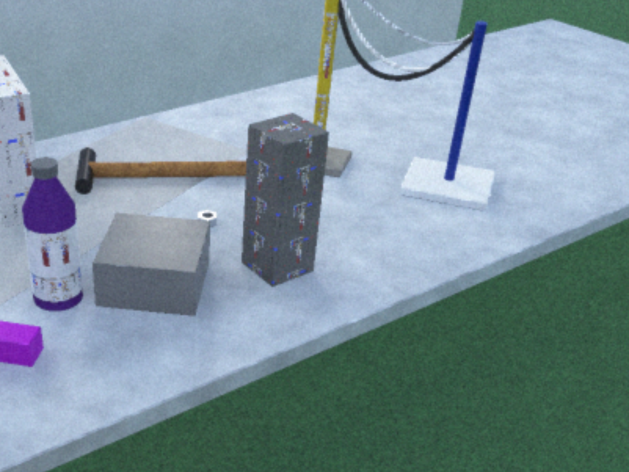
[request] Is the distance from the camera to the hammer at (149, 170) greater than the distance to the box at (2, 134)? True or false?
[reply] true
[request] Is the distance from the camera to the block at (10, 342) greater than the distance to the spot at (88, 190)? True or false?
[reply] false
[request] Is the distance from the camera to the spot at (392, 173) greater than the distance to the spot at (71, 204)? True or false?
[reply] true
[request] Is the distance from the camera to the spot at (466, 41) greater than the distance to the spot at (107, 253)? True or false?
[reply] true
